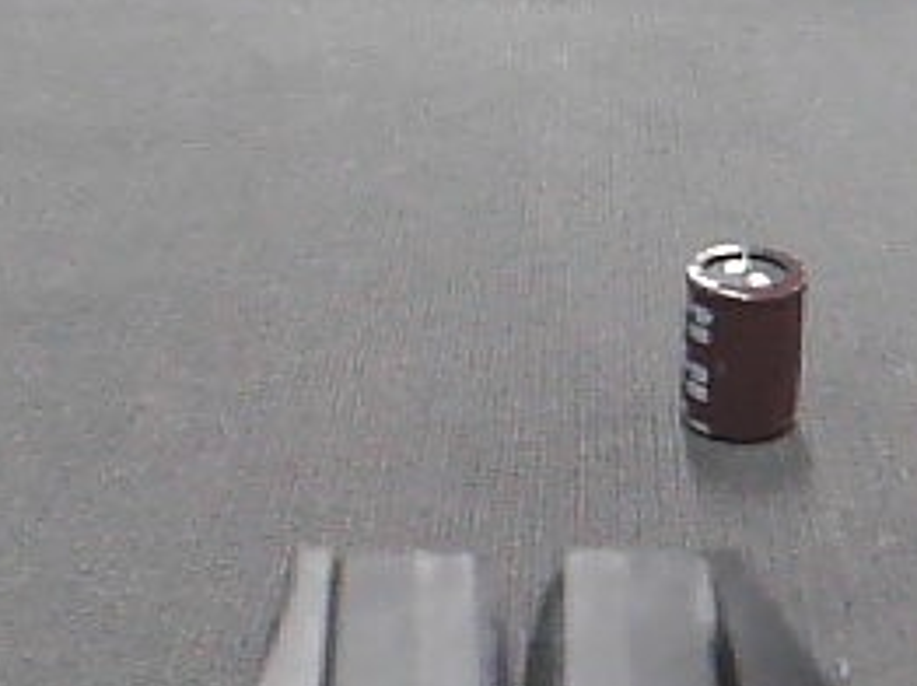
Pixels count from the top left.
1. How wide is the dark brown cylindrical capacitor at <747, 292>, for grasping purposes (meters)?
Approximately 0.027 m.
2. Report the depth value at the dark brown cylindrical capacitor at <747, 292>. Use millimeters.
Approximately 417 mm.
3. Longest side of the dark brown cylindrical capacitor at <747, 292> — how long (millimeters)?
Approximately 48 mm.
